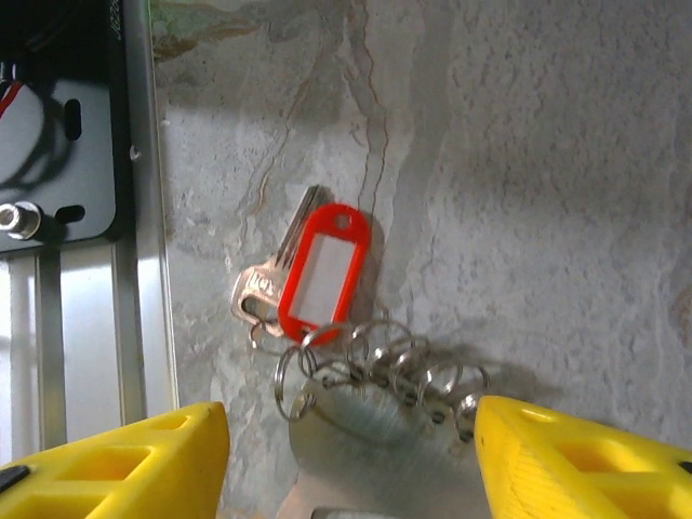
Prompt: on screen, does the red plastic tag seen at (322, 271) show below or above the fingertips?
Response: Above.

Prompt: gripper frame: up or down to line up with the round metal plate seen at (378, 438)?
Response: down

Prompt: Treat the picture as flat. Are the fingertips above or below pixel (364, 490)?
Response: Above.

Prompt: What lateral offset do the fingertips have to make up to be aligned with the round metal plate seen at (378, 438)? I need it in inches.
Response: 0.4 right

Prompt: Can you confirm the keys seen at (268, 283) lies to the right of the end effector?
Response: No.

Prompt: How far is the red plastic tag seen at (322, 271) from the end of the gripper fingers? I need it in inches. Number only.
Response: 2.4

